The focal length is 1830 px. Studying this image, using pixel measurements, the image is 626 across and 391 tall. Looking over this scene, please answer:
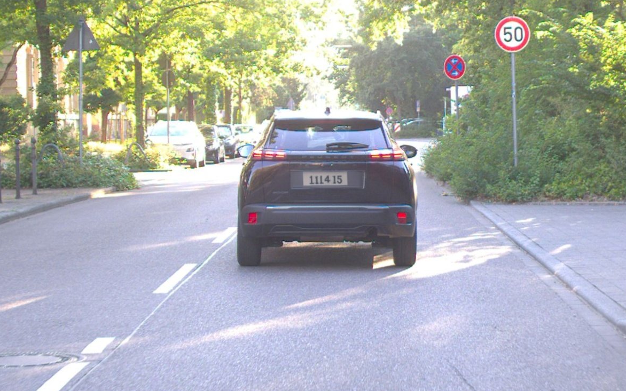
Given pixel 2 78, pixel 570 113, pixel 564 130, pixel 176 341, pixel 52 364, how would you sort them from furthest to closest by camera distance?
pixel 2 78, pixel 570 113, pixel 564 130, pixel 176 341, pixel 52 364

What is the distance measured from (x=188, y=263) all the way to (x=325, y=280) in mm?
2160

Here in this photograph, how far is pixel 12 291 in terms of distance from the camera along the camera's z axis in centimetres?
1634

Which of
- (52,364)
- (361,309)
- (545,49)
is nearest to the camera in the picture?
(52,364)

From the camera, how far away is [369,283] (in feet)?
53.9

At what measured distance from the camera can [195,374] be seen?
35.9 feet

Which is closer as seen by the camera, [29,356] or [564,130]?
[29,356]

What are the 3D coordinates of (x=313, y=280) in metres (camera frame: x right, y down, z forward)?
(0.00, 0.77, 16.68)

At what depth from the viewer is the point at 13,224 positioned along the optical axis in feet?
84.2

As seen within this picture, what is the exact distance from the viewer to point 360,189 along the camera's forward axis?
17.0 meters

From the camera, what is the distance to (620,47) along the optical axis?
30900 mm

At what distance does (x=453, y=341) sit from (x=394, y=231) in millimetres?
6359

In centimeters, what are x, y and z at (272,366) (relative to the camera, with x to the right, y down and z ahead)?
(-25, 104, 1129)

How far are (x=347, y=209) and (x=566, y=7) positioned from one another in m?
20.9

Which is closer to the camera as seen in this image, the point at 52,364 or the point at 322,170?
the point at 52,364

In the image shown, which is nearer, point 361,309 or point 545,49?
point 361,309

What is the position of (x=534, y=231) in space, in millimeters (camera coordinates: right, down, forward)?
(2716, 437, 22405)

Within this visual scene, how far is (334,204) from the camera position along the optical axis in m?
17.0

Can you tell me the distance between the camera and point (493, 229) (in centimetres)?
2329

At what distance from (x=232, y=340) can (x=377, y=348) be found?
40.7 inches

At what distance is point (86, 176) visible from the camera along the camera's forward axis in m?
38.2

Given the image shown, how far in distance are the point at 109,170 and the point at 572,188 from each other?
1278cm

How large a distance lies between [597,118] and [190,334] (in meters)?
19.1
